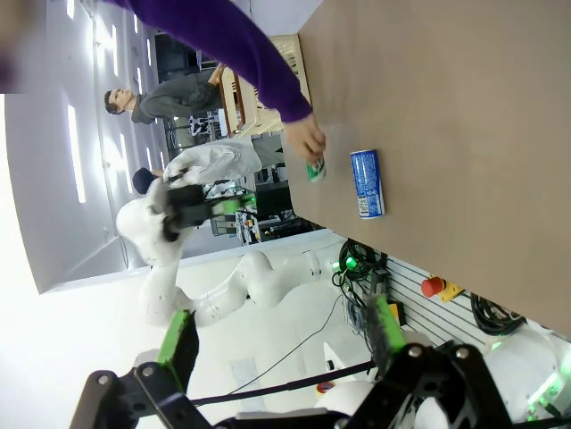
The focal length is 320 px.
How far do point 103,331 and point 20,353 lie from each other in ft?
2.705

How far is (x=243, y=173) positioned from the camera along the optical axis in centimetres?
199.8

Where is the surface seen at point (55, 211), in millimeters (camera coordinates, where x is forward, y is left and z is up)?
(2151, 1854, 81)

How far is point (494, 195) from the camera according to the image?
1.173ft

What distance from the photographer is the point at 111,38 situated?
362.7 centimetres

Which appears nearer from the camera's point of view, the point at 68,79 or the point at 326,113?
the point at 326,113

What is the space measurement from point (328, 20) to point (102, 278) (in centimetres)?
190.4

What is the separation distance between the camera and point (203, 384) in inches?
71.04

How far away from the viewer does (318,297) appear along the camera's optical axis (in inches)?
73.34

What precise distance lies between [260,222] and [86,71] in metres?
2.634

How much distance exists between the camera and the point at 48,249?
6.399 ft

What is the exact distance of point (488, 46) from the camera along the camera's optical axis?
0.973ft

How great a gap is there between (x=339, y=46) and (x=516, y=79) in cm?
46.0

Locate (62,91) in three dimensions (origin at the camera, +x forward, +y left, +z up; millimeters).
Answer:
(2379, 2113, 1228)

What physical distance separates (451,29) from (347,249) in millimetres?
820

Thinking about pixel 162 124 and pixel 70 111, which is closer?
pixel 70 111

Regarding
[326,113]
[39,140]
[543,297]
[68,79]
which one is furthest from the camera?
[68,79]

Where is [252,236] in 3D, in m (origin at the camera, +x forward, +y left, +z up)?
(2.843, 0.291, -0.131)

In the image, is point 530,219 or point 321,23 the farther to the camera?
point 321,23

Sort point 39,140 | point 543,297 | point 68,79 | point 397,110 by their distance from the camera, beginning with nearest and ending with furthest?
point 543,297
point 397,110
point 39,140
point 68,79

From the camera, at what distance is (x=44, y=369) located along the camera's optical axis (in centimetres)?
164.6

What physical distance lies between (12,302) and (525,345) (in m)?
2.558

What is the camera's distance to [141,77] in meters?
5.136
